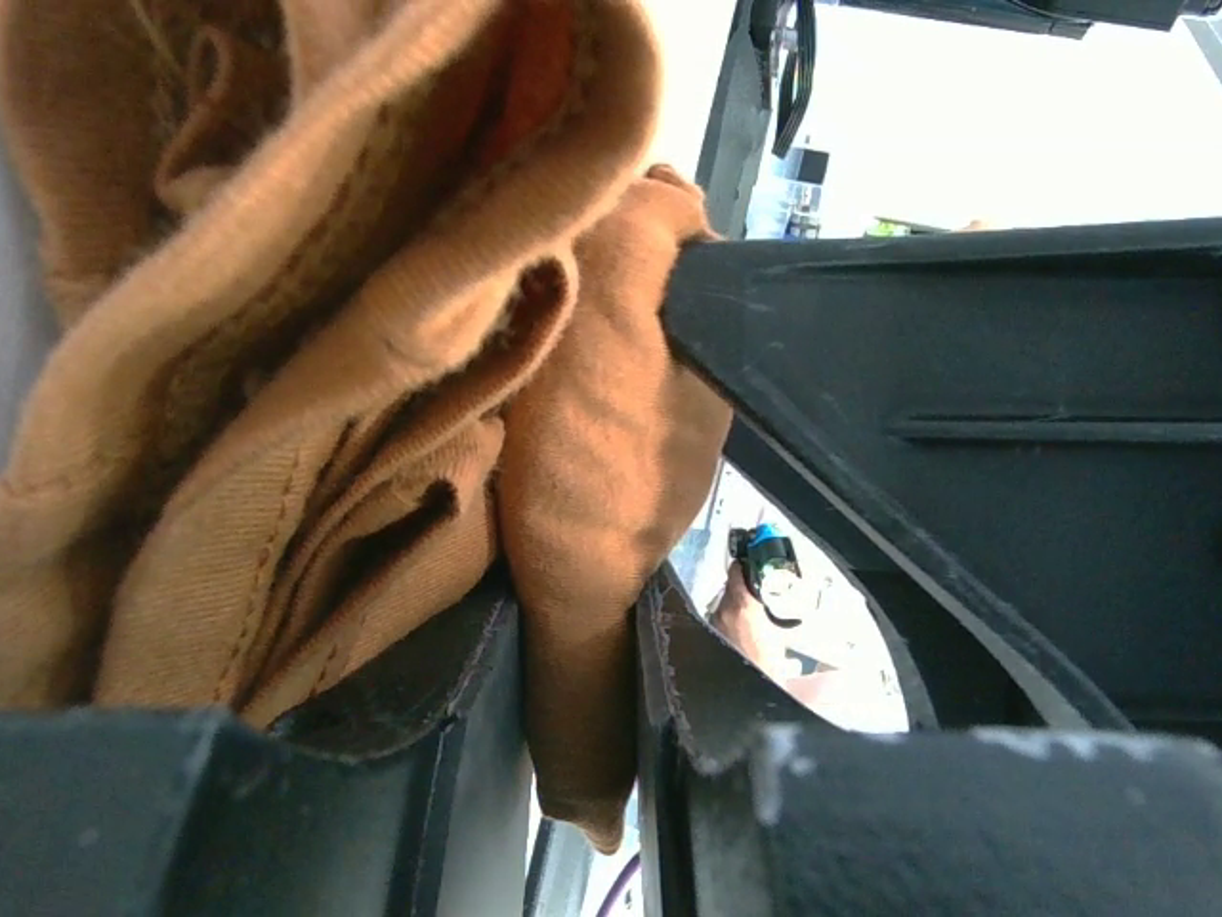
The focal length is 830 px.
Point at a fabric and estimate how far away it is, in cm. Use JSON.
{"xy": [363, 396], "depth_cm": 8.0}
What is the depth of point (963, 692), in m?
0.17
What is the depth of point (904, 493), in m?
0.11
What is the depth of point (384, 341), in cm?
8.0
